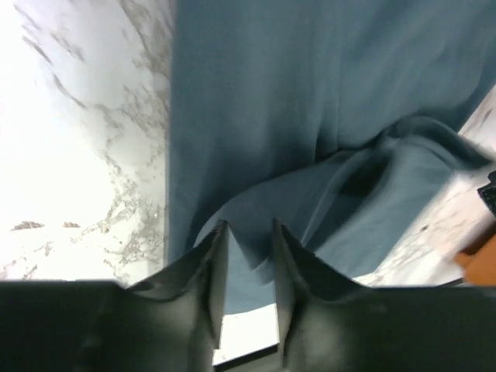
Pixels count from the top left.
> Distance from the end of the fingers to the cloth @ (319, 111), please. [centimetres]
8.3
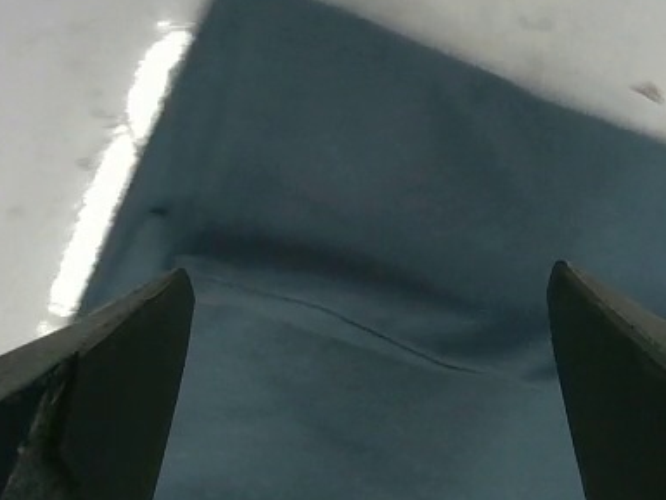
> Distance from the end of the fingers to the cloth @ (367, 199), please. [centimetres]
11.4
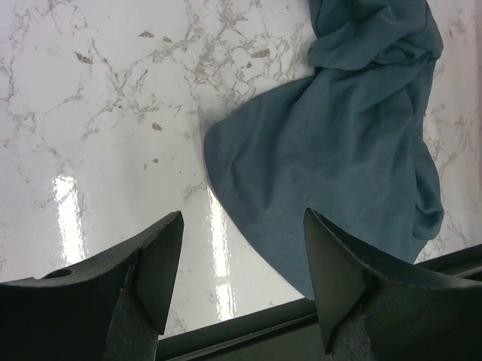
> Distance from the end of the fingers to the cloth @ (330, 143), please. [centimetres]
21.3
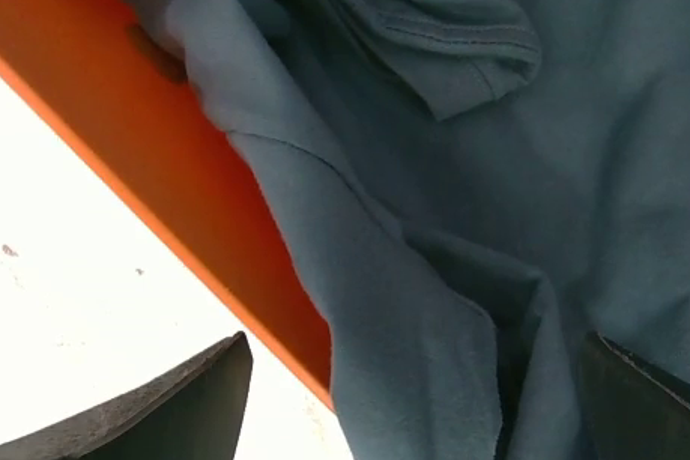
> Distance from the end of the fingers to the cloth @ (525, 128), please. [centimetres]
11.1
